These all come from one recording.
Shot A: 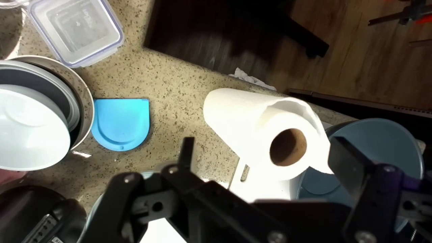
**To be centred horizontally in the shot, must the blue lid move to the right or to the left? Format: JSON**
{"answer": "right"}

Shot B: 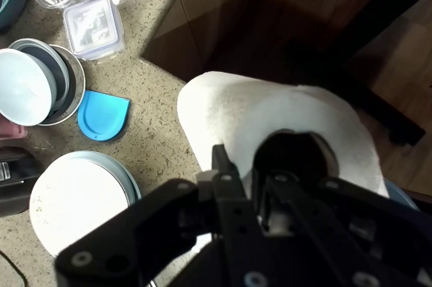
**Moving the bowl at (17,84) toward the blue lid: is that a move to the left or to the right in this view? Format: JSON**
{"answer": "right"}

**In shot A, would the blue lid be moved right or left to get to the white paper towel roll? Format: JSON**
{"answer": "right"}

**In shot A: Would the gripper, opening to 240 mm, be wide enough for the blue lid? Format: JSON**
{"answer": true}

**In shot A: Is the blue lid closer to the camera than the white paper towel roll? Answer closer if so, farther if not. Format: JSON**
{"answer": "farther"}

